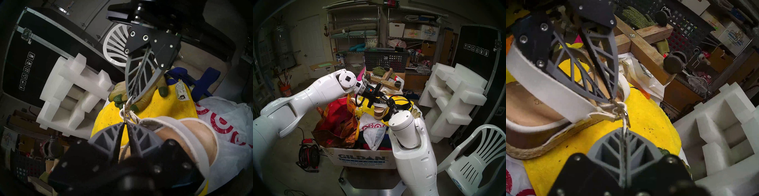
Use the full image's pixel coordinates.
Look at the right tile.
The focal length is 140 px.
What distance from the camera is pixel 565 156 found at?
0.158 metres

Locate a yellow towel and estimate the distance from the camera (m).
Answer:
[570,147], 0.168 m

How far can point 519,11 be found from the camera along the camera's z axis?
0.076 metres

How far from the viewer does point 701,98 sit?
1712 mm

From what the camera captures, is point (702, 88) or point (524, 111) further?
point (702, 88)

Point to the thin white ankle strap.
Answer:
[624, 124]

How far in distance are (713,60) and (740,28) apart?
1.934 ft

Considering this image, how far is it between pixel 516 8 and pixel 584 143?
16.7cm

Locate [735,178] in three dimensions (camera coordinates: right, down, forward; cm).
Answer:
(45.8, 35.6, 51.5)

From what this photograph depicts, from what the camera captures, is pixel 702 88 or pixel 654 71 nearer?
pixel 654 71

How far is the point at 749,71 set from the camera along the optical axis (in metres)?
2.205

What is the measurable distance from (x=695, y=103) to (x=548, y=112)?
6.214 feet

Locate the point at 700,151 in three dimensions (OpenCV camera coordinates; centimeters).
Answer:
(55.7, 43.6, 107.1)

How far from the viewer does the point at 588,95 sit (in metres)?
0.111

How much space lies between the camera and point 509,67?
0.072 metres

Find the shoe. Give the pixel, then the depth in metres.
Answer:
(525, 109), 0.091 metres

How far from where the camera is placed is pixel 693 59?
6.460 ft

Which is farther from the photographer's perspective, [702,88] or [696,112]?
[702,88]

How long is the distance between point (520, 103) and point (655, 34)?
41.0 cm

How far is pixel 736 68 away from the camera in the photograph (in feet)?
7.406
